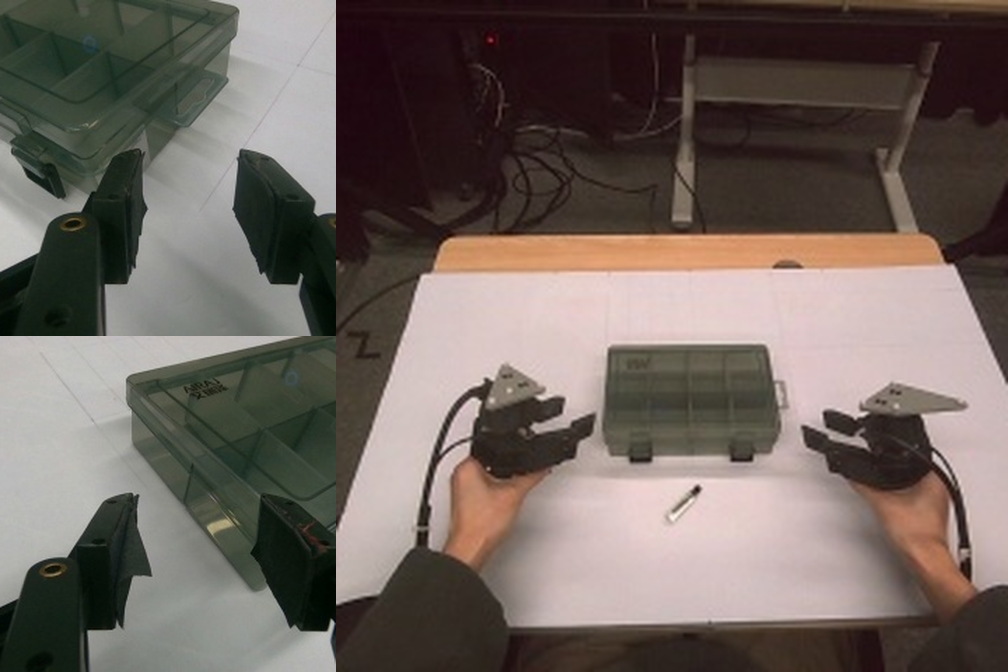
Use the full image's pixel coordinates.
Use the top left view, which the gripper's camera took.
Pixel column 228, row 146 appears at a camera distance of 0.177 meters.
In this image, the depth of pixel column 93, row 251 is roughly 0.063 meters.
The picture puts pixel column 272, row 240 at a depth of 0.077 meters.
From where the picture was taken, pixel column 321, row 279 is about 0.066 meters away.
